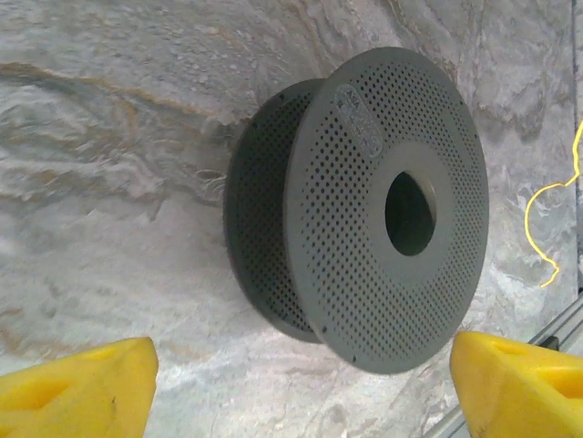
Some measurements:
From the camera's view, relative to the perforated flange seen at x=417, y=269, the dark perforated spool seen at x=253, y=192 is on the left.
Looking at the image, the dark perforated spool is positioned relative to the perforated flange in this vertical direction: up.
